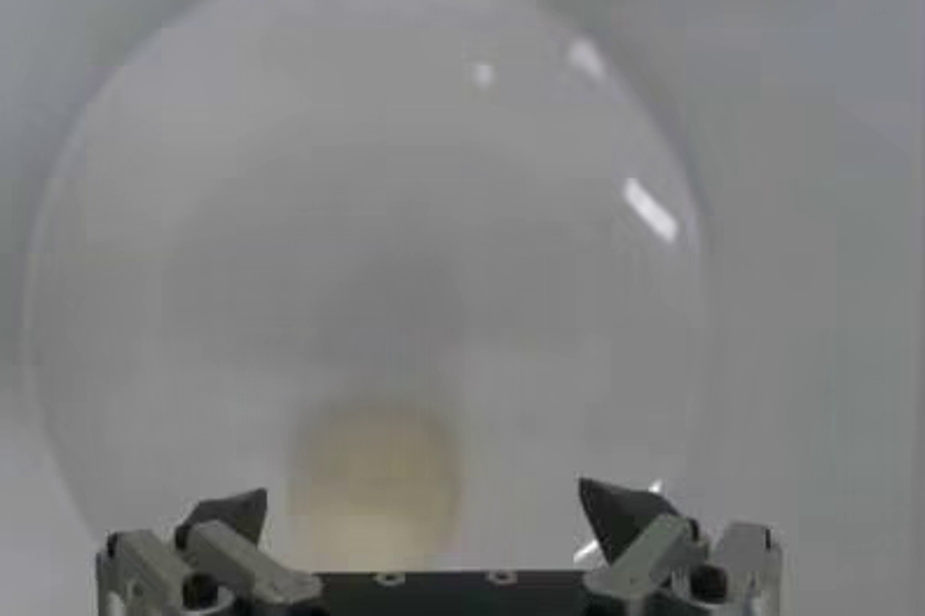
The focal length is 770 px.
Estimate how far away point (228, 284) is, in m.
0.332
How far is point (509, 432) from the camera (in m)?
0.371
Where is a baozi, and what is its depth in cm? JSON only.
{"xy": [373, 481], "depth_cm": 35.1}
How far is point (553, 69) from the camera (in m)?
0.360
